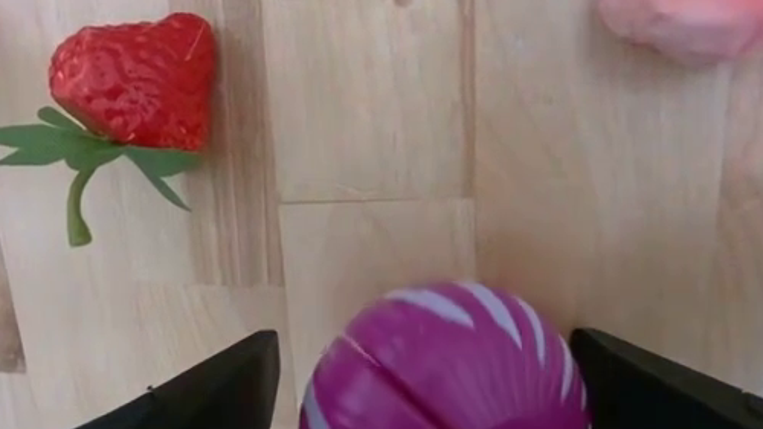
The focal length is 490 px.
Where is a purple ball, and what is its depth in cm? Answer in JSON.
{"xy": [446, 403], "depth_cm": 7.7}
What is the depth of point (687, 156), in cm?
9.4
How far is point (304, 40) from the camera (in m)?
0.109
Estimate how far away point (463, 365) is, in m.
0.079
